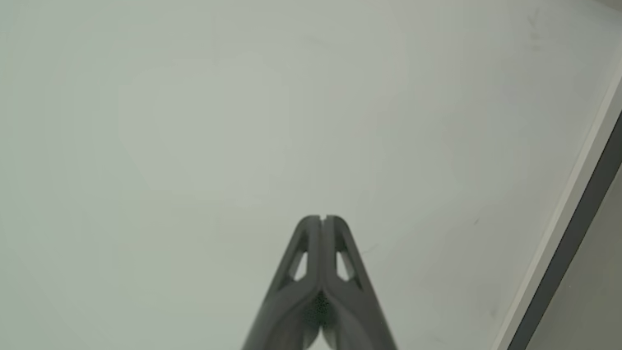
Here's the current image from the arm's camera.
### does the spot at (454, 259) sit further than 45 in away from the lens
No.

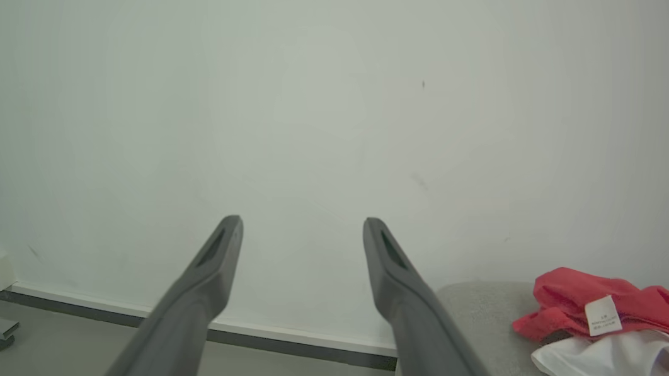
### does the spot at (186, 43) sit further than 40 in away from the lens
No.

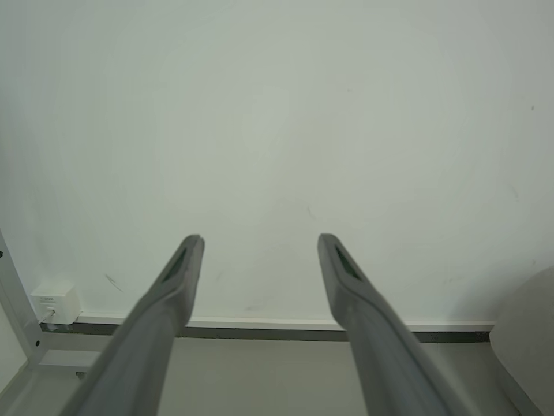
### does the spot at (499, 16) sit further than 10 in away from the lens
Yes.

